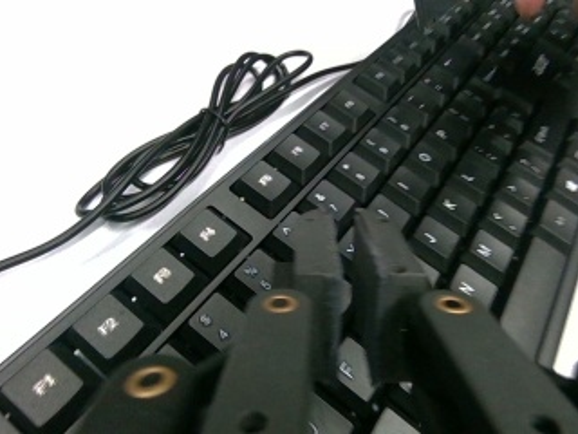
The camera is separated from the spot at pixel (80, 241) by 14 centimeters.
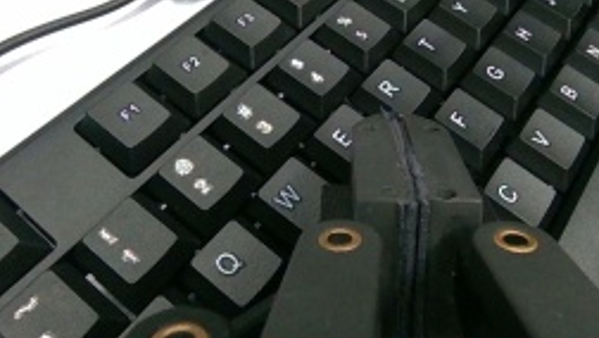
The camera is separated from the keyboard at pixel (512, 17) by 14 centimeters.
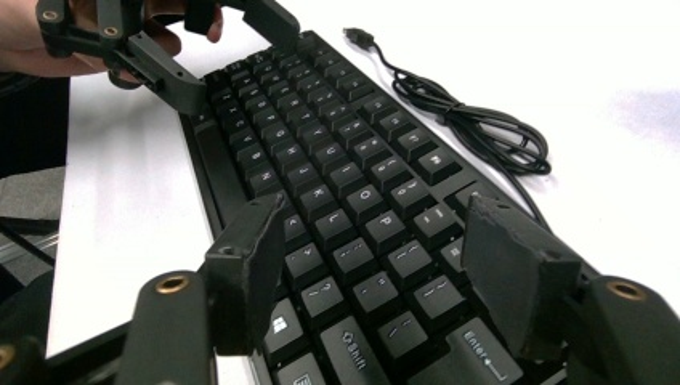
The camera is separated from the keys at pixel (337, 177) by 18 centimeters.
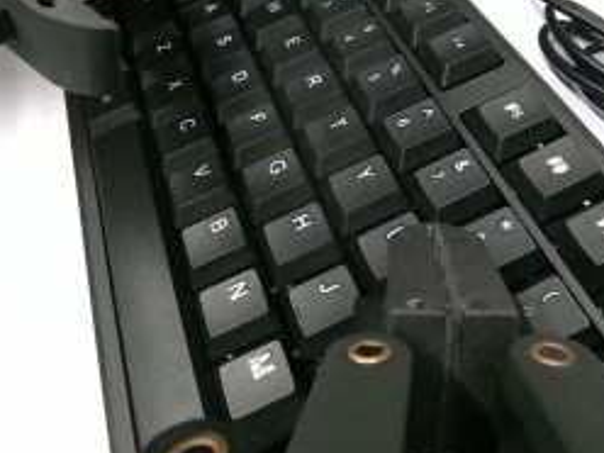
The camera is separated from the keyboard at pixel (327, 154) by 13 centimeters.
